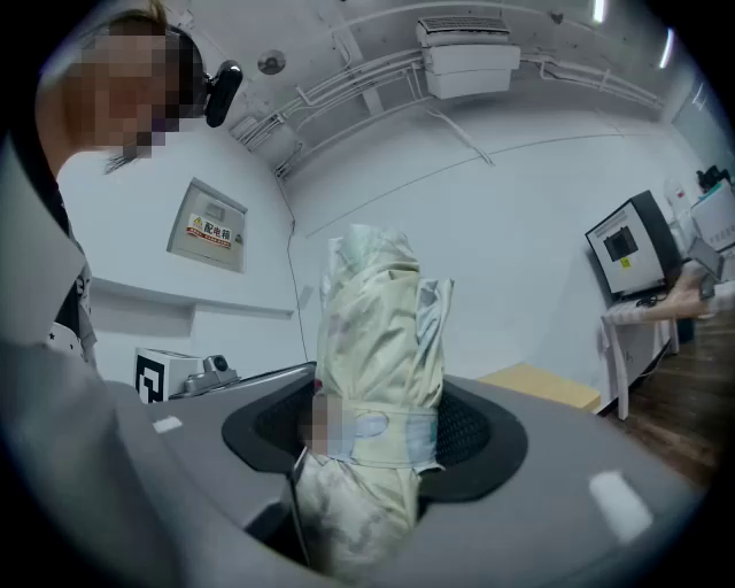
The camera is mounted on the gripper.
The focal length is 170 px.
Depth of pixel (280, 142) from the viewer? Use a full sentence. Relative to the camera, pixel (280, 142) sits at a depth of 131.9 cm.
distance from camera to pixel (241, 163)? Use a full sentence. The camera sees pixel (241, 163) at a depth of 112.0 cm.
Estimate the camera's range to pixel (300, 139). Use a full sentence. The distance from the camera to pixel (300, 139) is 136.4 cm.
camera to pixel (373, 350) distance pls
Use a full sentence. The camera sees pixel (373, 350) at a depth of 7.4 cm.
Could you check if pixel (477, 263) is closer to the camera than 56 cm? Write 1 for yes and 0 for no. 0
